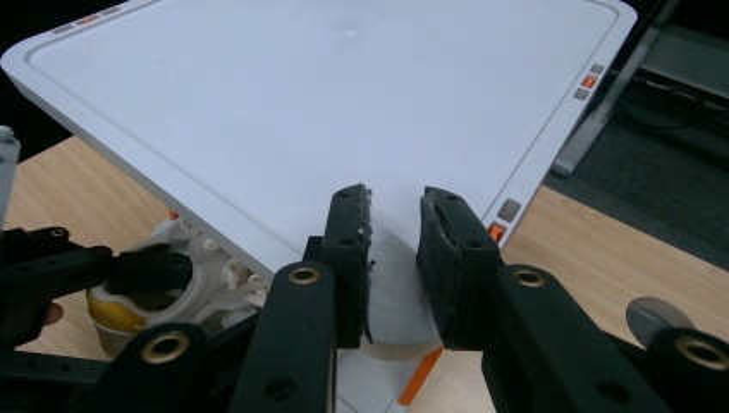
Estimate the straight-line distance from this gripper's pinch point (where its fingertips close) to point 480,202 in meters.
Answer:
0.036

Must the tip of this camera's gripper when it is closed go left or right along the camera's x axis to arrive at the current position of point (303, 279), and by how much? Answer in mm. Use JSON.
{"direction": "left", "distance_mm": 20}

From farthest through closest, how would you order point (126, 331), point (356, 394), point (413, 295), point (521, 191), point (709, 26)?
point (709, 26) > point (356, 394) > point (126, 331) > point (521, 191) > point (413, 295)

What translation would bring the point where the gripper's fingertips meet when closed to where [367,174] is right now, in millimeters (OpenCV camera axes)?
(-8, -18, 23)

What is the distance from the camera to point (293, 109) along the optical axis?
0.159m

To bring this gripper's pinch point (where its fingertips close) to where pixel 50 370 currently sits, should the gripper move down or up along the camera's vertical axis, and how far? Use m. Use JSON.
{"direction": "down", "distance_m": 0.051}

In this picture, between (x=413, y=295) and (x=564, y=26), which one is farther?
(x=564, y=26)

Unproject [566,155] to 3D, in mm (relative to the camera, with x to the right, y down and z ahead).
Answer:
(706, -175, 1296)

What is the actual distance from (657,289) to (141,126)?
1.207ft

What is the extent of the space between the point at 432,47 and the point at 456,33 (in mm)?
22

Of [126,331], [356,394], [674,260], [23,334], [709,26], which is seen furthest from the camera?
[709,26]

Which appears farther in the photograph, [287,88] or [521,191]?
[287,88]

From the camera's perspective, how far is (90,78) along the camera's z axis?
0.171m

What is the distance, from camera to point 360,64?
183 millimetres

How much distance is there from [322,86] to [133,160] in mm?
83

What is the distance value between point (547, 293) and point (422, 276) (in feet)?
0.118

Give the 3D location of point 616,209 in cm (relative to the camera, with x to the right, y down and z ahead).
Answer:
(81.3, 1.0, 119.5)

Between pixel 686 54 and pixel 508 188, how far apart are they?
1.524m

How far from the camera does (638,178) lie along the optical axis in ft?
4.215

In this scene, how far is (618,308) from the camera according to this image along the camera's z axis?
0.284 metres

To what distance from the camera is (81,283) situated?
175mm

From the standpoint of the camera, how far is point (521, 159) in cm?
14.2

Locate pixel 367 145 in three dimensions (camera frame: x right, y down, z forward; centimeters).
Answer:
(0.1, -2.4, 14.6)

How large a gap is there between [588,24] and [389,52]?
0.123 metres

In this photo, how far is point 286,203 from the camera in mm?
125

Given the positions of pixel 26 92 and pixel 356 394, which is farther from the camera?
pixel 356 394

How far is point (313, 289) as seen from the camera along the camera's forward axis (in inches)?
2.57
